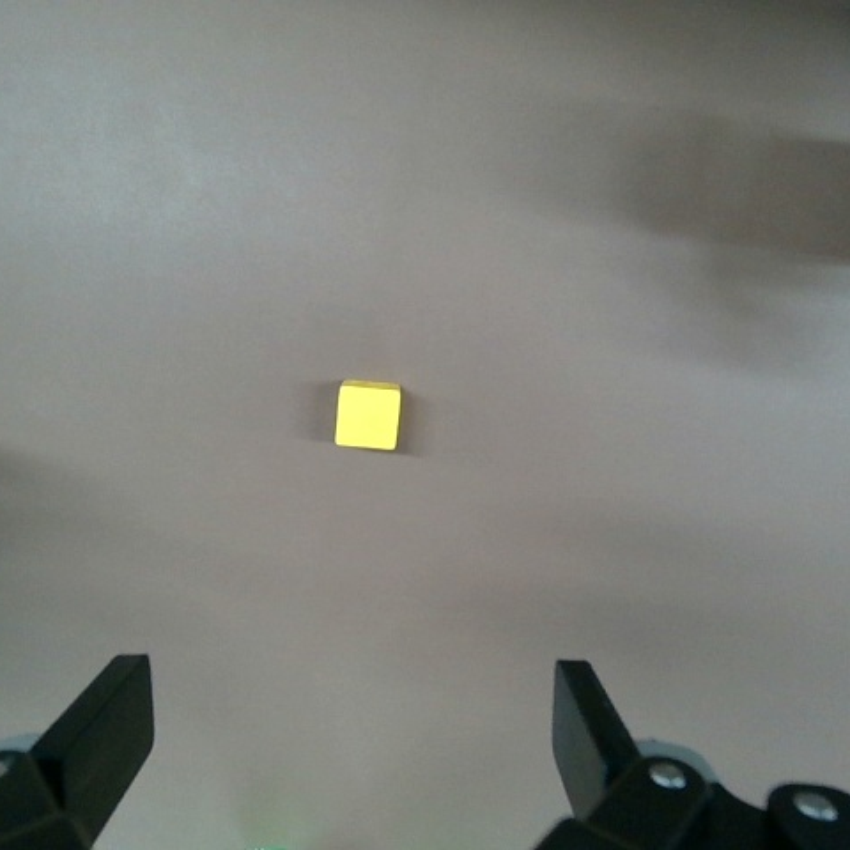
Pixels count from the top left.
- the yellow block approach depth from fingertips: 39.7 centimeters
- hand-cam up/down offset from the tool axis to the yellow block: Up by 3.4 centimeters
